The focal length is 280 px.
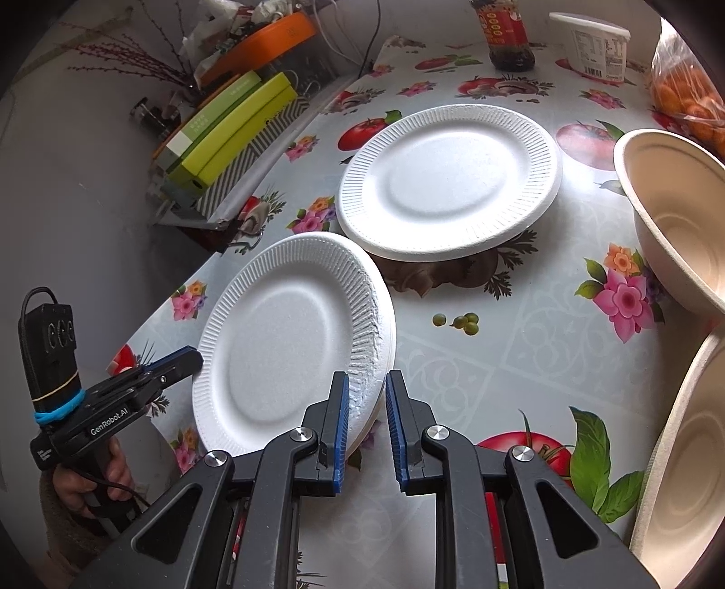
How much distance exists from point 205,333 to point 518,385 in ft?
0.766

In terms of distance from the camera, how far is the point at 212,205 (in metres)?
0.406

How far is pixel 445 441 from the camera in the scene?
0.242ft

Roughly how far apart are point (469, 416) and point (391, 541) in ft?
0.255

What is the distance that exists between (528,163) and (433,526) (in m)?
0.224

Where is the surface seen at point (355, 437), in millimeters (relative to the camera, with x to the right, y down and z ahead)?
(-3, 59, 118)

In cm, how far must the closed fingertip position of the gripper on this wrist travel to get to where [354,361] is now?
1.4

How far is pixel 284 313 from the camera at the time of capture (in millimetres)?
191

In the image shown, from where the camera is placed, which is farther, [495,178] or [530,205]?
[495,178]

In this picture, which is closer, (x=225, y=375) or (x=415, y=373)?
(x=415, y=373)

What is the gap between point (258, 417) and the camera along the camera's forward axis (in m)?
0.164

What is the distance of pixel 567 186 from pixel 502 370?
0.444 ft

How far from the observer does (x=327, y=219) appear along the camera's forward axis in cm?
23.6

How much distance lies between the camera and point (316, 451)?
0.076 meters

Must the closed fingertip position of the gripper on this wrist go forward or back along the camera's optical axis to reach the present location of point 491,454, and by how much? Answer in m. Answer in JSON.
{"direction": "back", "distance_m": 0.058}

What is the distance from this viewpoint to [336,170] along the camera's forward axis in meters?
0.270

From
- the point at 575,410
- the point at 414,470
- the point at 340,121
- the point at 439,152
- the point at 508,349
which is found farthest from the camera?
the point at 340,121

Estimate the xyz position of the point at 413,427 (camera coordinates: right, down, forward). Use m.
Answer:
(0.017, 0.038, 0.082)

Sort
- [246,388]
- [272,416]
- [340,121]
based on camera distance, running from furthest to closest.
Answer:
[340,121], [246,388], [272,416]

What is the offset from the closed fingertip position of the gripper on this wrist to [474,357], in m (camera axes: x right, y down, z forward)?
(0.055, -0.012, 0.002)

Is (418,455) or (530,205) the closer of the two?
(418,455)

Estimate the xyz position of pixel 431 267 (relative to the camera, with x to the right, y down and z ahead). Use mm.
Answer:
(42, -25, 165)

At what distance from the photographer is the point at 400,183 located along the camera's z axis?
210 millimetres

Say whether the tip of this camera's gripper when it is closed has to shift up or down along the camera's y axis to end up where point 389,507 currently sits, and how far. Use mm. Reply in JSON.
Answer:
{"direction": "down", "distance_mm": 64}

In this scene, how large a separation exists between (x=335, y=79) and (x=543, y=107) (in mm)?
551

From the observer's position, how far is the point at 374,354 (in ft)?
0.416

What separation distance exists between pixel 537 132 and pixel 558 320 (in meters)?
0.142
